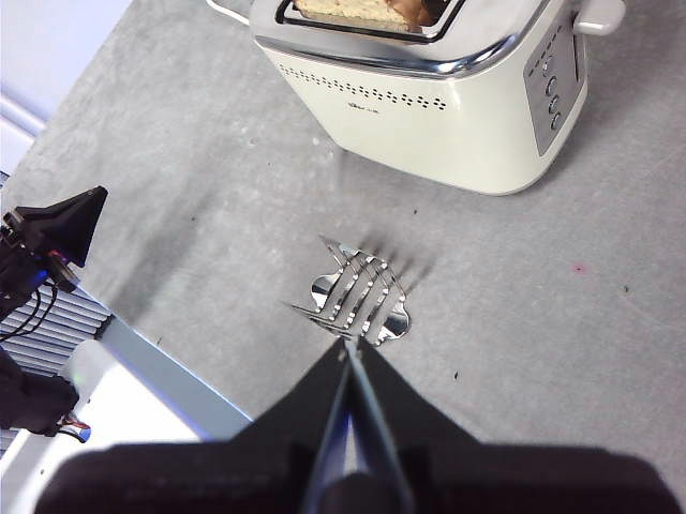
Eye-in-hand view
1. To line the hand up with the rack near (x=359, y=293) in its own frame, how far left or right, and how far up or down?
It's 0.8cm to the right and 13.2cm down.
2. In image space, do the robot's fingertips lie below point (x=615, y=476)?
No.
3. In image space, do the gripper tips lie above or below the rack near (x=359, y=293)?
The gripper tips appear below the rack near (x=359, y=293) in the image.
